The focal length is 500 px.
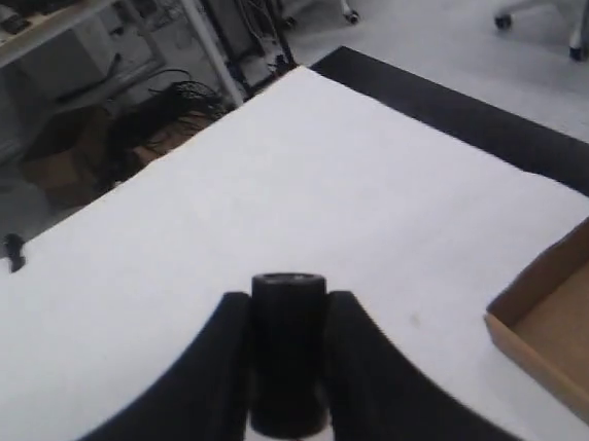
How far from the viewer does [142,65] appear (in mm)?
3111

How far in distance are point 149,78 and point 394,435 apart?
3.141m

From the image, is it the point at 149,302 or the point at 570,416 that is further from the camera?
the point at 149,302

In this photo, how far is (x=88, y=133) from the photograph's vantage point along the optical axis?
206.9 cm

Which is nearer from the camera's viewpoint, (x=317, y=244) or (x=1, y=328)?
(x=317, y=244)

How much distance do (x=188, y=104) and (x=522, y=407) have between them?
2.002 meters

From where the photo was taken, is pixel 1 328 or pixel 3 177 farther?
pixel 3 177

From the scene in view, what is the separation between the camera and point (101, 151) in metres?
2.115

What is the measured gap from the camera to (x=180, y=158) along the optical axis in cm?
80.6

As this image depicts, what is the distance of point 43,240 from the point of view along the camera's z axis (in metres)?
0.763

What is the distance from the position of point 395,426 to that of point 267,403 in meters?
0.046

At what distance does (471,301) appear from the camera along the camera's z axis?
47.0cm

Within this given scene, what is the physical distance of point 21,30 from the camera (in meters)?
1.511

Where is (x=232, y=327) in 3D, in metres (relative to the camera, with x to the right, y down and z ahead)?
(-0.012, 0.020, 0.098)

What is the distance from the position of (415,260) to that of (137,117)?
1.996 metres

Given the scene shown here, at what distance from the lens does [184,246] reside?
25.53 inches

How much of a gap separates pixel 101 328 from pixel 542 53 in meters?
1.894

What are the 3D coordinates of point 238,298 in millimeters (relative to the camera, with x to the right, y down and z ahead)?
(-12, 17, 113)

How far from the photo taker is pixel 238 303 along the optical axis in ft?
0.357

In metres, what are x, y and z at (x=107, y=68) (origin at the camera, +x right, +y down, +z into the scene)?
(-1.125, -0.918, 2.994)

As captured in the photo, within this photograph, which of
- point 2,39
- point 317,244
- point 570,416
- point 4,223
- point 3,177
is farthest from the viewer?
point 3,177

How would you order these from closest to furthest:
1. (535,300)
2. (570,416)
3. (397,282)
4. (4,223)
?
(570,416) → (535,300) → (397,282) → (4,223)

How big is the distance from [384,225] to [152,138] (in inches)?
65.73
